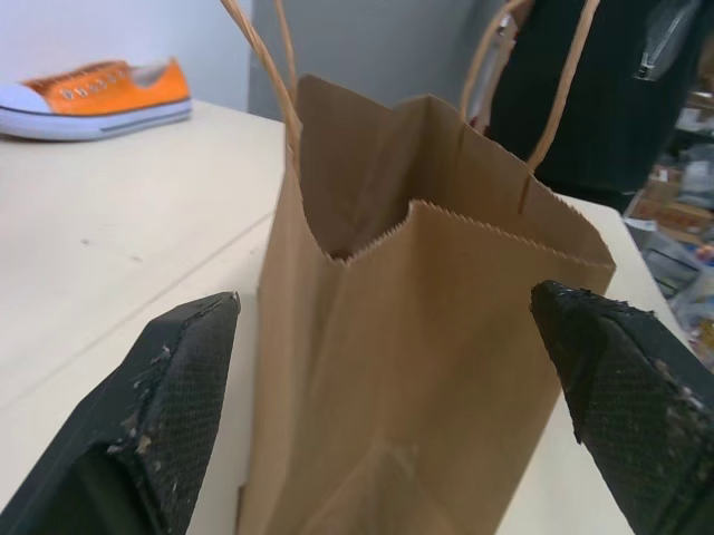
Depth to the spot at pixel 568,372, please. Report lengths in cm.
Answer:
8.6 centimetres
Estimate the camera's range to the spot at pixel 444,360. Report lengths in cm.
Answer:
13.5 centimetres
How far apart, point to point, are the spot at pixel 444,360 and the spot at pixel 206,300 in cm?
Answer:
7.5 centimetres
